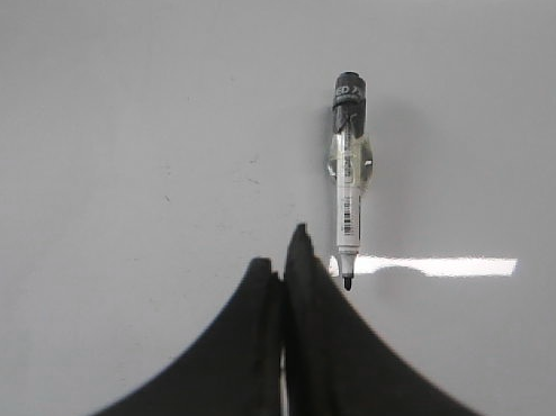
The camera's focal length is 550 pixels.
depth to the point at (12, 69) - 383 millimeters
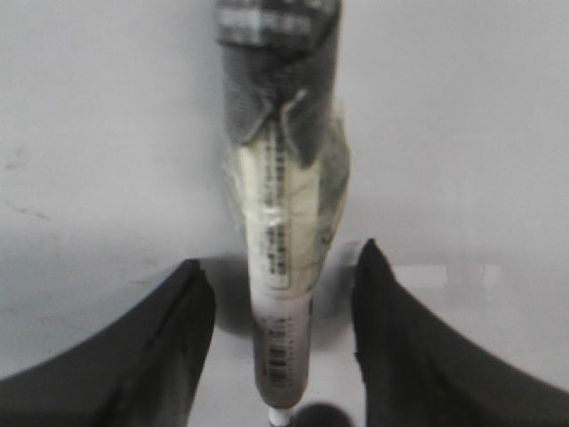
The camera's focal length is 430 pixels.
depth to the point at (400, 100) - 103 millimeters
